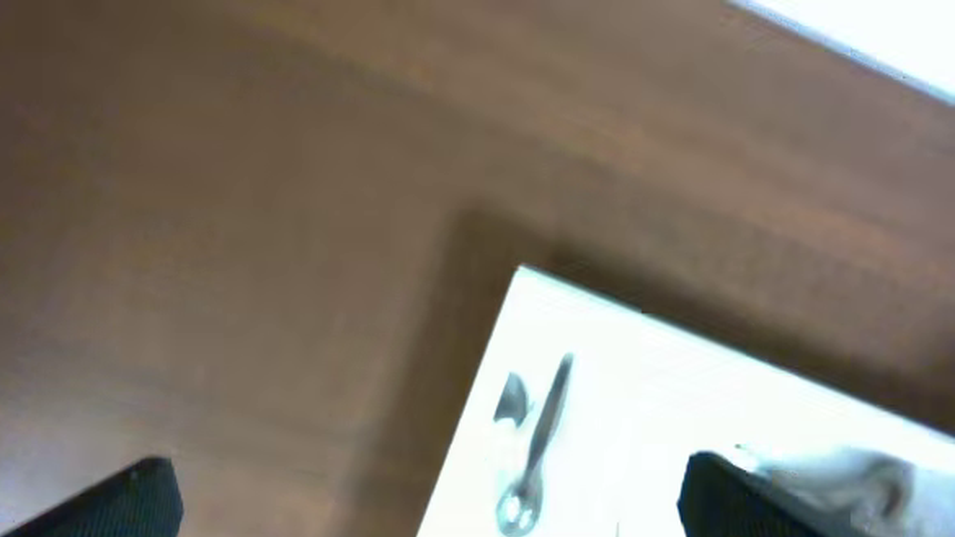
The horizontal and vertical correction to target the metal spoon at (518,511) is 5.8 centimeters to the right and 22.2 centimeters down.
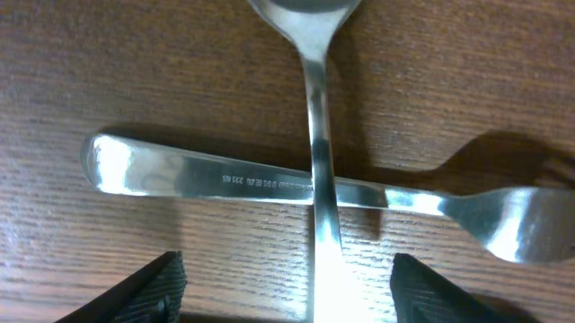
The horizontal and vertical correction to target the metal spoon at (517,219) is 7.1 centimeters to the right and 1.8 centimeters up.
